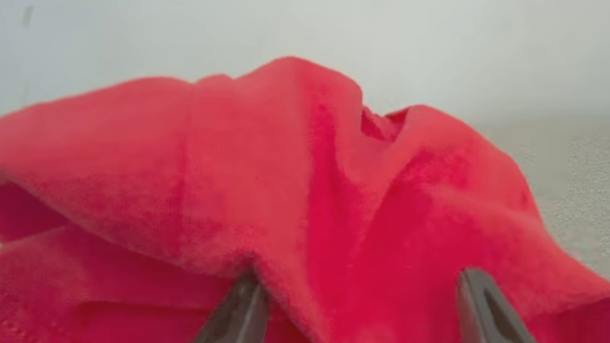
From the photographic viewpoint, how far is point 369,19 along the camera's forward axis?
0.444 meters

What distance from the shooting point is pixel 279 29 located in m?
0.438

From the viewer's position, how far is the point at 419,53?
0.472 meters

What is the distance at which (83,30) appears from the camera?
41.6 centimetres

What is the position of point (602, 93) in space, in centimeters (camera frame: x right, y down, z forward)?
(34.4, -9.5, 53.2)

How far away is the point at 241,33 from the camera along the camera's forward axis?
43.5 centimetres

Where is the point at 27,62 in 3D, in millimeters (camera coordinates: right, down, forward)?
(-212, -81, 422)

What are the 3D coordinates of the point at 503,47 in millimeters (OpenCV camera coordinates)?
(197, -124, 479)

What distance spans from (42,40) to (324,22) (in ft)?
0.716

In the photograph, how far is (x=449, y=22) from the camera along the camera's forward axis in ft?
1.496

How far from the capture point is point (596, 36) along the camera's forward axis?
487 mm

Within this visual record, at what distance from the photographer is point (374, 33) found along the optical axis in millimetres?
453

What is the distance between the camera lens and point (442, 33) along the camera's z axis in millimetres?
463
